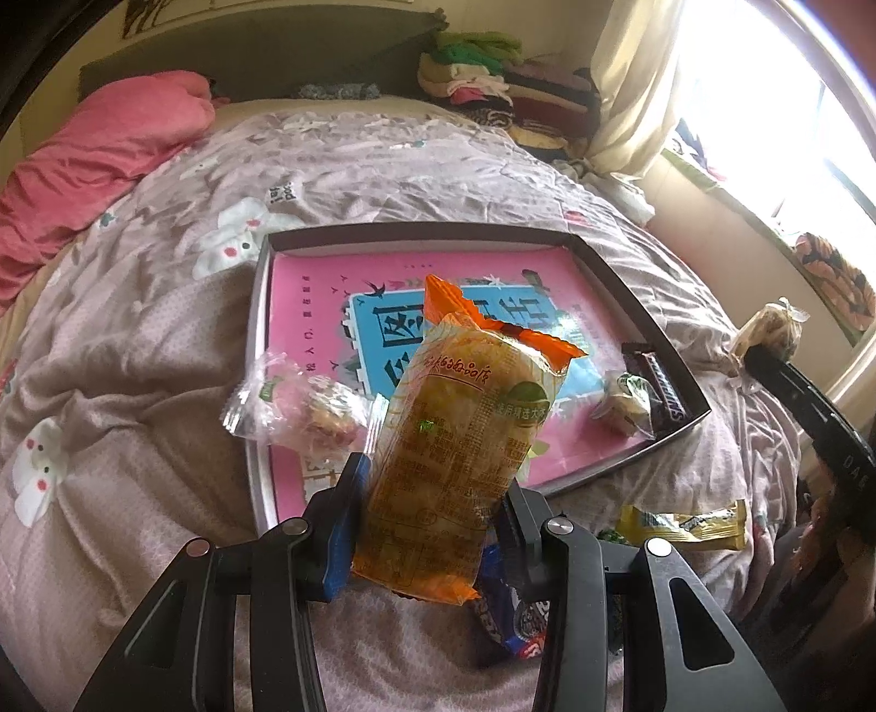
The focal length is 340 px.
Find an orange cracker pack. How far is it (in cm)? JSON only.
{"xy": [466, 438], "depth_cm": 8.6}
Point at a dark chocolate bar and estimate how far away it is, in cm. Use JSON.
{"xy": [660, 384], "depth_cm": 21.3}
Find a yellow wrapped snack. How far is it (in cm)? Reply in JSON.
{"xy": [685, 523], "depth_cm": 16.3}
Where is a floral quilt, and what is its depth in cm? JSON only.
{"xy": [165, 438], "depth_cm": 15.1}
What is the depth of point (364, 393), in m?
0.192
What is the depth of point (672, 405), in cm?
20.3
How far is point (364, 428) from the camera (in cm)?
15.7
